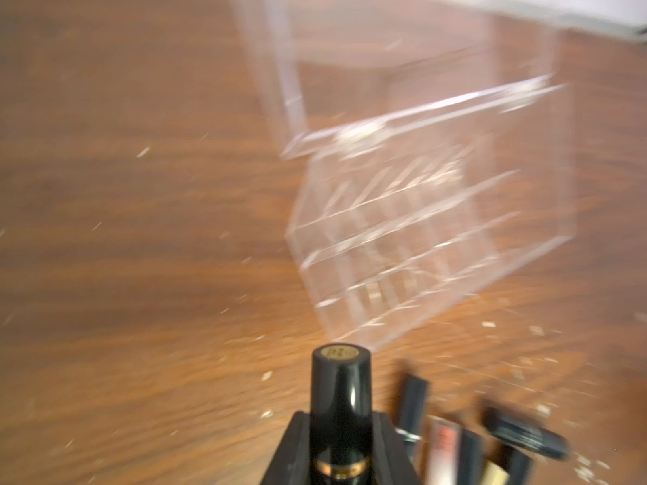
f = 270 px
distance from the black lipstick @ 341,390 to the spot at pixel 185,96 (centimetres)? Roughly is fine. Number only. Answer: 23
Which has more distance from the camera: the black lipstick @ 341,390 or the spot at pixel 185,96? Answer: spot at pixel 185,96
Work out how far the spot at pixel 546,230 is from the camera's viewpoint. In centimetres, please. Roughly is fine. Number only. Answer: 28
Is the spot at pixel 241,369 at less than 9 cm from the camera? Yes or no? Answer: no
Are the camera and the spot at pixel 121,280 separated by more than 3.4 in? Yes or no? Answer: yes
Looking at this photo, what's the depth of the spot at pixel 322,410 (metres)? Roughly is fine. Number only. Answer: 0.07
